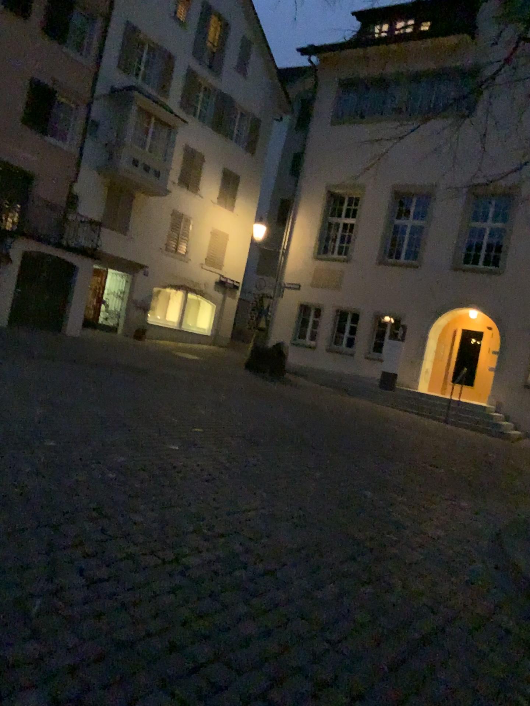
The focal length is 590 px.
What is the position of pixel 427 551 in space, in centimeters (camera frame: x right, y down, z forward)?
(116, 146, 415)

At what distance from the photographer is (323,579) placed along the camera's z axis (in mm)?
3242

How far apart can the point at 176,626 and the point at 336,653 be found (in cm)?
68

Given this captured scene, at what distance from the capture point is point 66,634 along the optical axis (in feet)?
7.23

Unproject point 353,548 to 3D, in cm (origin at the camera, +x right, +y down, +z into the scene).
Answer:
(59, 134, 387)

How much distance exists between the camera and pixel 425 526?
4.80 metres

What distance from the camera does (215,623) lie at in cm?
250

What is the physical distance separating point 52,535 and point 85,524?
255 mm

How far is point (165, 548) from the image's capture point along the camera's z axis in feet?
10.6

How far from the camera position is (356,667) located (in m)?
2.39

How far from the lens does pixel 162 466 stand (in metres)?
4.92

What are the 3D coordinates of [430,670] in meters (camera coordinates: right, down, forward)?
(0.71, 1.38, 2.49)

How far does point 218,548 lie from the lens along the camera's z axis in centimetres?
338

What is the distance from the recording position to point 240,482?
195 inches
